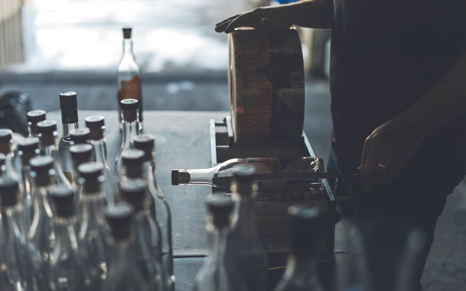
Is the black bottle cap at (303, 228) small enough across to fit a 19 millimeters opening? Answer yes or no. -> no
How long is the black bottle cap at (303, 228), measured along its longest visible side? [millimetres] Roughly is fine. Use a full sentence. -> At its longest, the black bottle cap at (303, 228) measures roughly 56 millimeters.
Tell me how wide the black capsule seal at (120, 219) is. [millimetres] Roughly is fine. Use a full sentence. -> Side to side, the width of the black capsule seal at (120, 219) is about 29 millimeters.
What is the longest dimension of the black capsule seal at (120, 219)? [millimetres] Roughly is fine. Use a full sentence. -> Physically, the black capsule seal at (120, 219) is about 43 millimeters in length.
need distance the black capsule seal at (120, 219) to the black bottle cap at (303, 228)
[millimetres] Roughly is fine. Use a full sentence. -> Measured in 3D, the distance from the black capsule seal at (120, 219) to the black bottle cap at (303, 228) is 211 millimeters.
